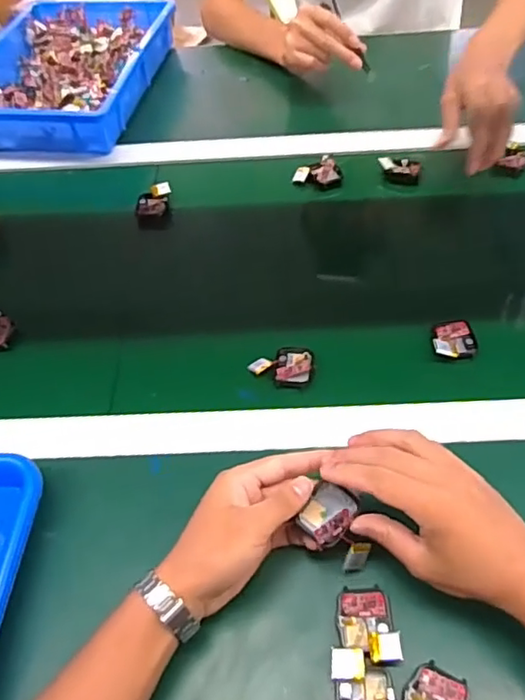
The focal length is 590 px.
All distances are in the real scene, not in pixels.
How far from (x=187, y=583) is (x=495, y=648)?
8.35 inches

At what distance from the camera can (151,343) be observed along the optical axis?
1.933 ft

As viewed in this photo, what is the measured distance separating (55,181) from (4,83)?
1.161ft

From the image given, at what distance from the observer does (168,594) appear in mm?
370

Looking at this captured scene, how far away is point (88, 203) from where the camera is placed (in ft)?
4.173

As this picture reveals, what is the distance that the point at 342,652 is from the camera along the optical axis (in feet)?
1.249

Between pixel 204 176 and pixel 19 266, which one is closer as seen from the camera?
pixel 204 176

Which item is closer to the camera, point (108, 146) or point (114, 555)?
point (114, 555)

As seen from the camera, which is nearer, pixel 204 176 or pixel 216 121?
pixel 204 176

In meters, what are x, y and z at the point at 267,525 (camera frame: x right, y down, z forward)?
(0.003, 0.119, 0.391)

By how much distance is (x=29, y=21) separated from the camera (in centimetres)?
93.9

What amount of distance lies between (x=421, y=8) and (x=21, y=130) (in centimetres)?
67.4

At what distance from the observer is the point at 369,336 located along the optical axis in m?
0.570

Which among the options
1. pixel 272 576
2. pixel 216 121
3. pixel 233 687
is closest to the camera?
pixel 233 687

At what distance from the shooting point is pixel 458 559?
357 millimetres

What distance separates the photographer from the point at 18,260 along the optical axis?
4.204 feet

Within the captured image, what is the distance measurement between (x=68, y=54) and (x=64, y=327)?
612 mm

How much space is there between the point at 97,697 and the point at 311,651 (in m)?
0.143

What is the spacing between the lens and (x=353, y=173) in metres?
0.726

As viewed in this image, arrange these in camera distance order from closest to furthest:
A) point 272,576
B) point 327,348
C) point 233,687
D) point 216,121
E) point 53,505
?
point 233,687
point 272,576
point 53,505
point 327,348
point 216,121

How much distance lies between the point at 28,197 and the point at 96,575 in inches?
37.81

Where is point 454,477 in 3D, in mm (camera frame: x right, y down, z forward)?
(123, 82, 367)

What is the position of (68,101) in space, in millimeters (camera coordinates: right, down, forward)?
(-259, -334, 817)
